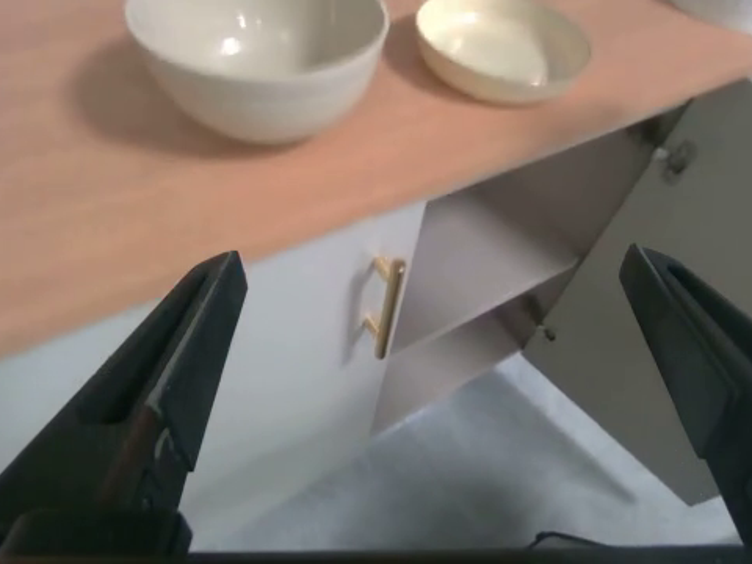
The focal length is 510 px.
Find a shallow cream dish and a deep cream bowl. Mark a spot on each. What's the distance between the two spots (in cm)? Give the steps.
Shallow cream dish: pixel (505, 46), depth ≈ 44.7 cm
Deep cream bowl: pixel (254, 61), depth ≈ 36.2 cm
Offset in the image plane ≈ 20.2 cm
Depth offset = 44.7 - 36.2 = 8.5 cm
Distance = √(offset in the image plane² + depth offset²) = √(20.2² + 8.5²) = 21.9 cm
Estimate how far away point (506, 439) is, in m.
1.074
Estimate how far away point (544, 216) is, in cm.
85.0
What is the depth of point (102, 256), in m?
0.270
